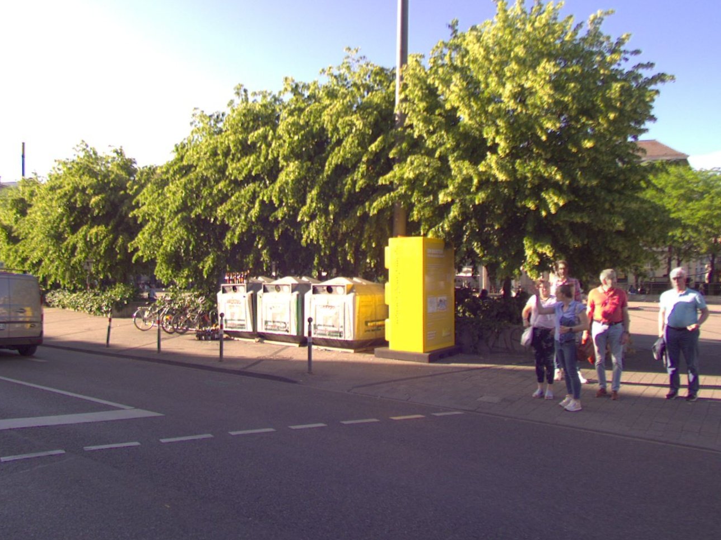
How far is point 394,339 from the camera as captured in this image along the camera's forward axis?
11620 millimetres

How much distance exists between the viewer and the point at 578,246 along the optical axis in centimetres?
1108

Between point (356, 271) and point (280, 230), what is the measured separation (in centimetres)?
221

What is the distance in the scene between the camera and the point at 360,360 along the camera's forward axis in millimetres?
11829

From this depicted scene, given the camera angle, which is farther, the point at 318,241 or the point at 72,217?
the point at 72,217

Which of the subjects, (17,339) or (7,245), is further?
(7,245)

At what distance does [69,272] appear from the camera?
2538 cm

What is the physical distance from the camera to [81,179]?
2461 centimetres

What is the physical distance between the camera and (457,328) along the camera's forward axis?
41.4 ft

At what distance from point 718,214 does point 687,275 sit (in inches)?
1935

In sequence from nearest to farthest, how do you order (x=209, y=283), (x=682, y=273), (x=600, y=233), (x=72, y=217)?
(x=682, y=273), (x=600, y=233), (x=209, y=283), (x=72, y=217)

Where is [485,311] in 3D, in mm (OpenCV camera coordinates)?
(2695, 884, 12747)

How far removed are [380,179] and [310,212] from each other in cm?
198

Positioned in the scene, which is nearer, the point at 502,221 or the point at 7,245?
the point at 502,221

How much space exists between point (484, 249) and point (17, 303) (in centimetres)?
933

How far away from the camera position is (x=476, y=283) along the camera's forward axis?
14131 mm

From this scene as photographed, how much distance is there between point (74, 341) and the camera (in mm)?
14800

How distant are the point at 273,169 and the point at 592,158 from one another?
7515 millimetres

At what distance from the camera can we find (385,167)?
13.3 metres

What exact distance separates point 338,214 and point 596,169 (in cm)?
541

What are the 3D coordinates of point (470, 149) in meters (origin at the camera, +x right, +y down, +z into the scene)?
(2.22, -2.42, 11.96)

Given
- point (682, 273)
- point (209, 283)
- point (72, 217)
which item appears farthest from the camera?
point (72, 217)

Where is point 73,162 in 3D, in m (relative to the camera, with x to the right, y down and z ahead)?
(-13.03, -4.79, 23.94)
